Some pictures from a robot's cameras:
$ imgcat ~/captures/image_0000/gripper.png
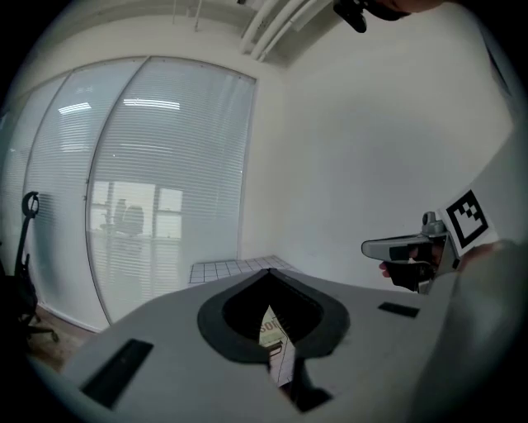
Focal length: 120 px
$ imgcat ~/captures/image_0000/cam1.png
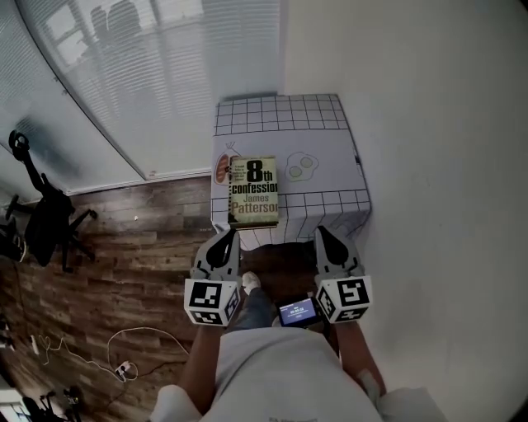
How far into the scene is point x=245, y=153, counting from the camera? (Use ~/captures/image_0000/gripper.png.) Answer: 83.7 centimetres
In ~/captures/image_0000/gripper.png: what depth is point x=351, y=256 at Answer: 44.7 centimetres
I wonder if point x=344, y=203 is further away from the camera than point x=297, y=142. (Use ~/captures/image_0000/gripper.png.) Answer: no
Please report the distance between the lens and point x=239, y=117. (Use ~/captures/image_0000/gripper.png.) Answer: 80.2 centimetres
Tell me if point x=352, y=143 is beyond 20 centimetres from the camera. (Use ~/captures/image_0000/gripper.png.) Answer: yes
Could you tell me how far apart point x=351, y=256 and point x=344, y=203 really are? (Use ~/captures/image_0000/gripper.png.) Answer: 22.8 centimetres
